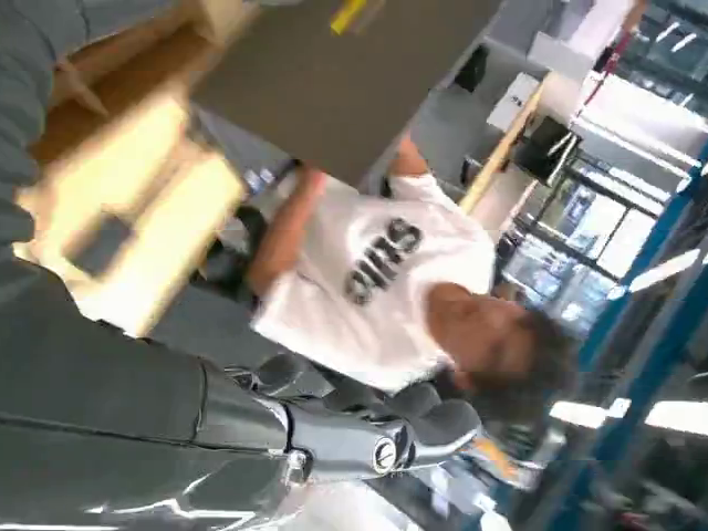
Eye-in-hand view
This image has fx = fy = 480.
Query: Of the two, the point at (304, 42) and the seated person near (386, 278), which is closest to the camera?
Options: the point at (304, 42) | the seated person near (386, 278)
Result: the point at (304, 42)
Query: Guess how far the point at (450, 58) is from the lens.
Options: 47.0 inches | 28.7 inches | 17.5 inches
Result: 17.5 inches
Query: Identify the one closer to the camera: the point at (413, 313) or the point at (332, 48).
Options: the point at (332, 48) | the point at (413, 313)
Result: the point at (332, 48)
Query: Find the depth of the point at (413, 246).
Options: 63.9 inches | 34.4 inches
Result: 34.4 inches
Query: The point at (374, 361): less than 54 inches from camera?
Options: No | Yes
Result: Yes
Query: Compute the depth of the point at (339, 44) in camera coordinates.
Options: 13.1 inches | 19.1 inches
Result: 19.1 inches
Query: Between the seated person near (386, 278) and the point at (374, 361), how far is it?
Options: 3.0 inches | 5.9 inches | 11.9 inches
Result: 5.9 inches
